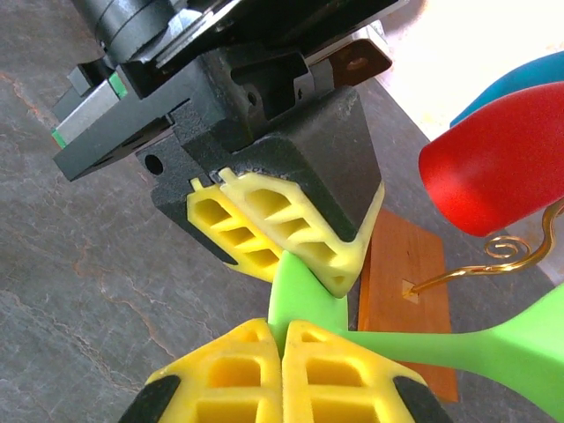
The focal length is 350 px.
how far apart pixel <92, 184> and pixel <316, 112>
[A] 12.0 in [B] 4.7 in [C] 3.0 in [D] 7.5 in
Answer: A
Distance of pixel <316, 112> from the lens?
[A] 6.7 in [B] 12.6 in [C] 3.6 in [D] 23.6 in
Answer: C
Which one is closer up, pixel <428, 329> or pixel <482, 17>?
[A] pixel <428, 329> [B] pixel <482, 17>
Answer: A
